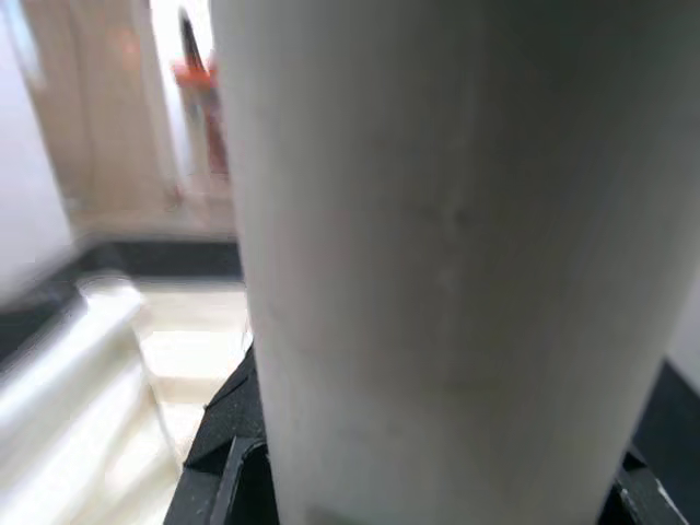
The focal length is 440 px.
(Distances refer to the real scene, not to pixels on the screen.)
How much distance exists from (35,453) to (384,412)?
0.421m

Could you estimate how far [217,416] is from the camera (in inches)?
2.82

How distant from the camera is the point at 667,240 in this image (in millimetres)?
46

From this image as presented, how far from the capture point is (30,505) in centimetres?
31.6

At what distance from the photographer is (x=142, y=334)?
490mm

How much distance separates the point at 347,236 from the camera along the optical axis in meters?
0.046

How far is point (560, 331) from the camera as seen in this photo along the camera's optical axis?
47mm

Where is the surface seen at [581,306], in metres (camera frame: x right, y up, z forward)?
(0.024, -0.005, 0.046)

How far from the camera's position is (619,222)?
0.043m

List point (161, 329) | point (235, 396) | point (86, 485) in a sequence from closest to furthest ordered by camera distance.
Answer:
1. point (235, 396)
2. point (86, 485)
3. point (161, 329)

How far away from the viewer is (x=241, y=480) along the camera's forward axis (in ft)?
0.201

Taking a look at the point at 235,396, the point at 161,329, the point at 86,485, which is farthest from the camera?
the point at 161,329

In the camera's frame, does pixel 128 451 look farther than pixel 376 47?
Yes

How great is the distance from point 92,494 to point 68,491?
19 millimetres

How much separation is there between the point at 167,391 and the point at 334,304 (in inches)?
16.34

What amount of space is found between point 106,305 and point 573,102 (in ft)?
1.818

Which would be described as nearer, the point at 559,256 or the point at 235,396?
the point at 559,256

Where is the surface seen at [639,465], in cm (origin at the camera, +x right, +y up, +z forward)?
(4.2, -3.0, 6.5)

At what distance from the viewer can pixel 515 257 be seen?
0.043 metres

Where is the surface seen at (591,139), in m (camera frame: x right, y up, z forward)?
(0.022, 0.011, 0.040)

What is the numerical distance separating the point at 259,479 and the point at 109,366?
45.8cm

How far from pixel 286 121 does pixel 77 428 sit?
1.449 ft
